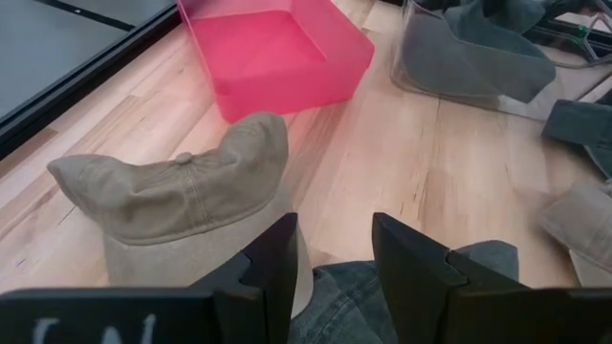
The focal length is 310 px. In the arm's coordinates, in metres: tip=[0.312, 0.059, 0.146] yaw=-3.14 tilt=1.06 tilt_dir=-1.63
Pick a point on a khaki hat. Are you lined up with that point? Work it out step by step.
Khaki hat: at (182, 195)
Spot straight below the gripper: (304, 322)
Offset right in the picture ≈ -0.085 m
Offset up in the picture ≈ 0.064 m
Picture right, in the arm's axes = (cos(yaw), sin(yaw)) = (cos(-3.14), sin(-3.14)) = (-1.000, -0.002)
Picture up, in the arm's axes = (-sin(yaw), cos(yaw)) = (0.002, -1.000)
Move = offset right · picture right + offset up · picture up = -0.085 · (-1.000, -0.002) + 0.064 · (0.002, -1.000) = (0.085, -0.064) m
Goal = tip + move = (0.312, 0.059) + (0.085, -0.064) = (0.397, -0.005) m
Length of the move = √(0.085² + (-0.064)²) = 0.106 m
Lined up (within 0.02 m)? 0.106 ≥ 0.02, so no
